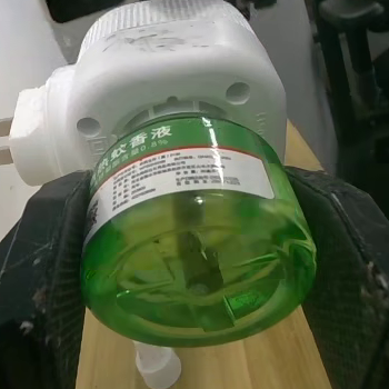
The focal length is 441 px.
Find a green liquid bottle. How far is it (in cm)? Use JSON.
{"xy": [191, 224], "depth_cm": 6.6}
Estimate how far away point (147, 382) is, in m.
0.296
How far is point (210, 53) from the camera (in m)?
0.090
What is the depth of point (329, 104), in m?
0.971
